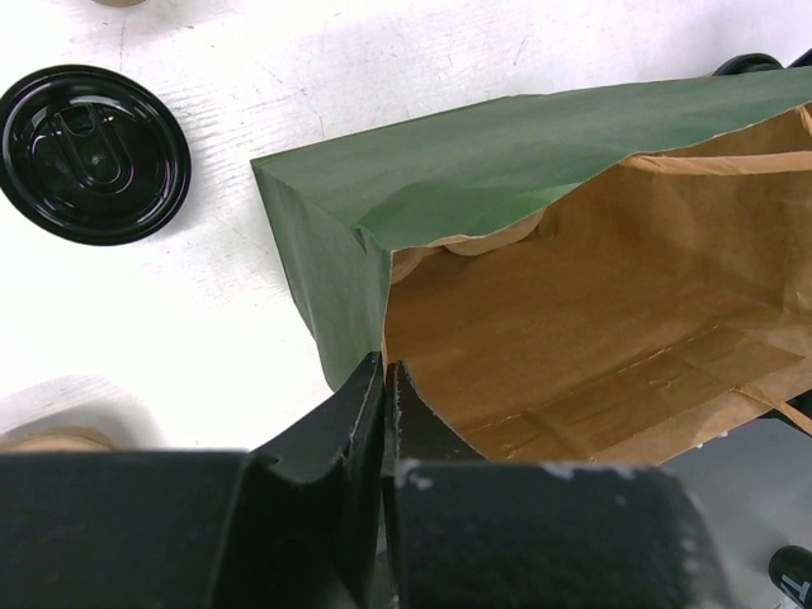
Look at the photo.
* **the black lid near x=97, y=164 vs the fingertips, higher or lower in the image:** higher
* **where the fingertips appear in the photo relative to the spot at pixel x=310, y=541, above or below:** above
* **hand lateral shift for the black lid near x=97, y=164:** left by 0.163 m
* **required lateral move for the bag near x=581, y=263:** right
